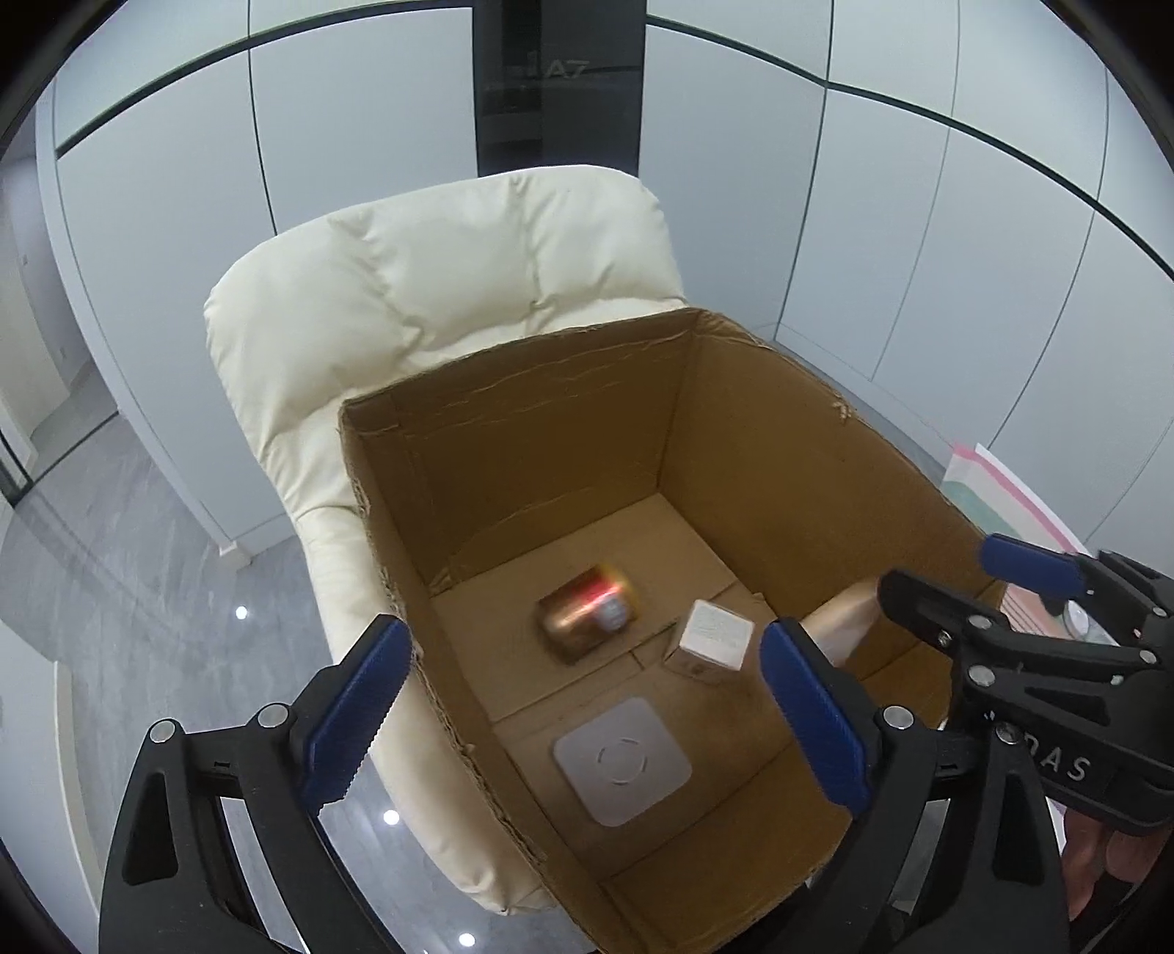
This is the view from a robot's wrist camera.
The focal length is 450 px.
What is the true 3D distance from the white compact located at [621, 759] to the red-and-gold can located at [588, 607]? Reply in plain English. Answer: I get 0.117 m.
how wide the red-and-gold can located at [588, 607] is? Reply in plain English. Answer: My estimate is 0.053 m.
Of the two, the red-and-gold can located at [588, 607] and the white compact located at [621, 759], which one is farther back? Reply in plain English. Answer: I think the red-and-gold can.
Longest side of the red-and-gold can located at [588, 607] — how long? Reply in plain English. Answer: Estimated 0.076 m.
